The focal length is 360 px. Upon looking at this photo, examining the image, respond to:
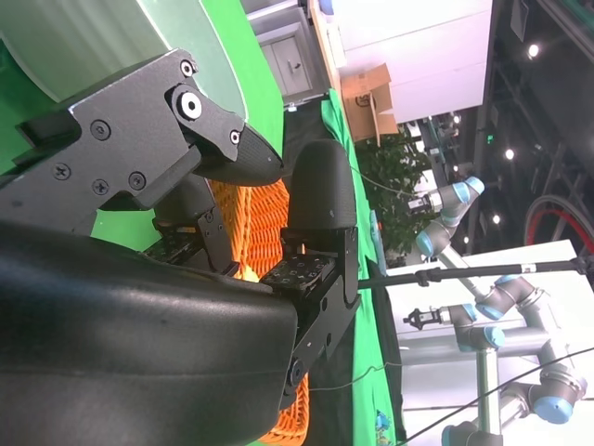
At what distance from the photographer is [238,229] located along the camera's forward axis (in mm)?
303

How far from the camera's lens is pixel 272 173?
153 millimetres

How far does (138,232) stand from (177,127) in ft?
0.766

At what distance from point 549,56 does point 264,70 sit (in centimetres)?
420.9

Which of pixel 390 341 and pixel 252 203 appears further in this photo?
pixel 390 341

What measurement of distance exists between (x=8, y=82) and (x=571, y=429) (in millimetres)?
2040

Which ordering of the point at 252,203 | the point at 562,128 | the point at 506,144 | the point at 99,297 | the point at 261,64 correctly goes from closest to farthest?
the point at 99,297 < the point at 252,203 < the point at 261,64 < the point at 562,128 < the point at 506,144

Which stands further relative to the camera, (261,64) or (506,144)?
(506,144)

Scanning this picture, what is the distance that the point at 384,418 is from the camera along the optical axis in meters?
0.896

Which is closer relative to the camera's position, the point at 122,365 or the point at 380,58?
the point at 122,365

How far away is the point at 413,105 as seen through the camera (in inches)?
107.68

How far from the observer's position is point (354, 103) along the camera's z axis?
234.0 centimetres

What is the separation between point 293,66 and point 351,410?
6.444 feet

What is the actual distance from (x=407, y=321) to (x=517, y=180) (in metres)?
4.810

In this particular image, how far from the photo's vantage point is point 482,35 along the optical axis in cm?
232.0

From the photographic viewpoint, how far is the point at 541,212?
15.987 feet

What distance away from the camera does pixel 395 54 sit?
2.412 m

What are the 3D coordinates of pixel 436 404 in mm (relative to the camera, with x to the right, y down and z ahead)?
(626, 848, 1661)

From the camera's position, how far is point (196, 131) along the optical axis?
110 mm

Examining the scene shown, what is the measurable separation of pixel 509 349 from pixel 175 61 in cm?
175.1

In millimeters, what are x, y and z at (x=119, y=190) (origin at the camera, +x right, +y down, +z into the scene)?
(-46, -8, 91)

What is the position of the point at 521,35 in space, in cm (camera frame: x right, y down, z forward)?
(255.6, -217.4, 415.6)

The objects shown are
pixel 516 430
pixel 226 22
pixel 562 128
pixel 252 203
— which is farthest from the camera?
pixel 562 128
